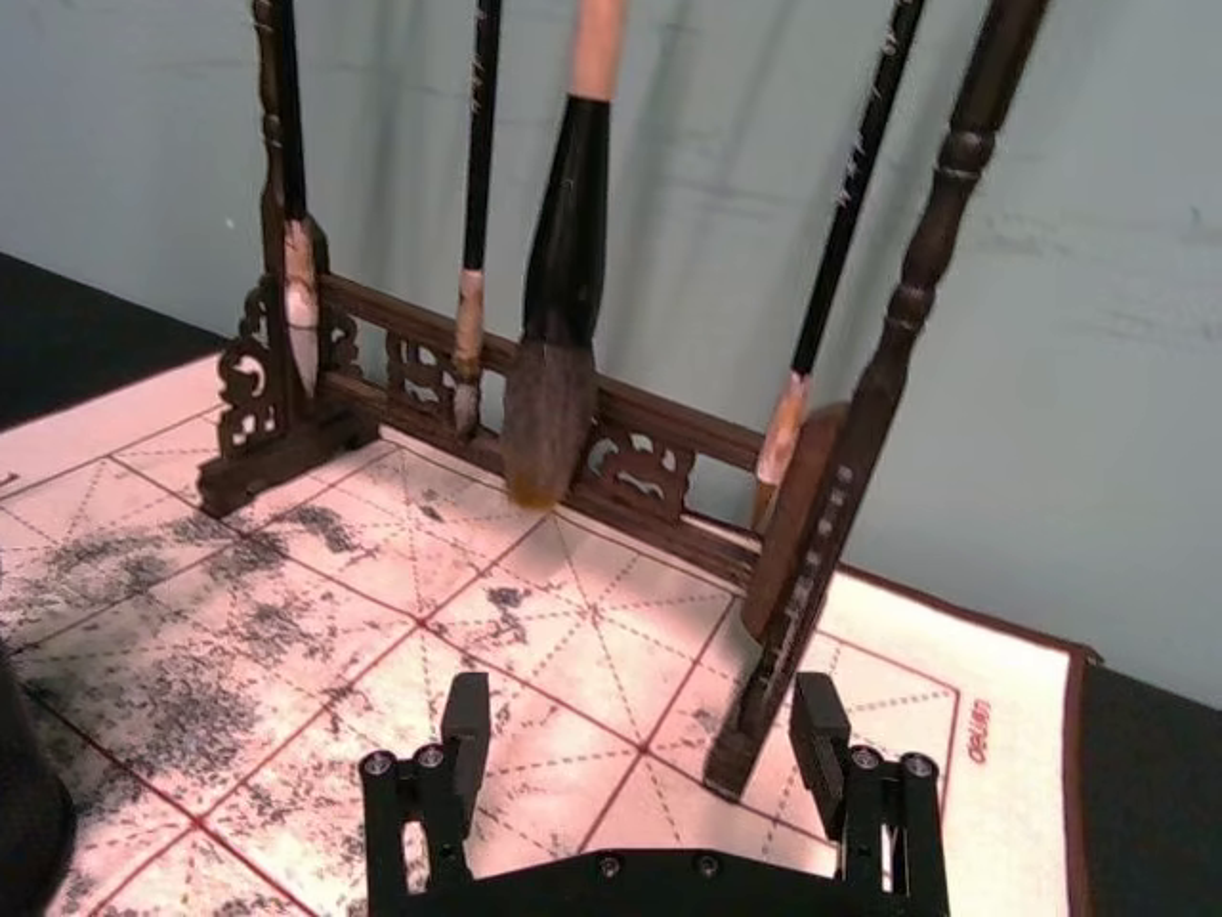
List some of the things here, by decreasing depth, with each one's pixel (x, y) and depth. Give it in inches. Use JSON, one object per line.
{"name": "large black calligraphy brush", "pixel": [468, 335], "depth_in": 10.8}
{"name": "white calligraphy practice mat", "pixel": [209, 696], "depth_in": 10.1}
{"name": "large black calligraphy brush", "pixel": [552, 379], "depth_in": 9.6}
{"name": "large black calligraphy brush", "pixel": [776, 455], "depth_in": 9.2}

